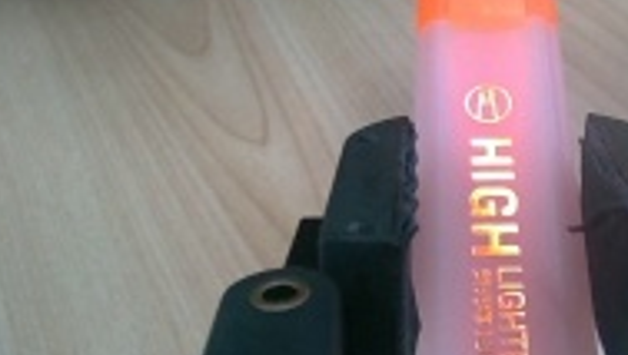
Q1. distance camera the highlighter seen at (490,220)
Measure in centimetres. Leave out the unit.
A1. 8.8

Q2. What's the distance from my viewpoint to the spot at (300,147), in centimetres? Leave out the unit.
A2. 18.0

Q3. Distance of the highlighter seen at (490,220) relative to the spot at (68,230), in centimetres? Leave out the unit.
A3. 12.4

Q4. What's the distance to the spot at (599,44) from the camera position, in centimetres? Leave out the unit.
A4. 17.6

Q5. Report the depth value at the spot at (257,11). Measure in centimetres. Leave out the unit.
A5. 21.2

Q6. I wonder if the spot at (68,230) is further away from the camera than the spot at (360,277).
A6. Yes

Q7. what depth is the spot at (470,240) at
Measure in centimetres. Leave out the unit.
A7. 8.7

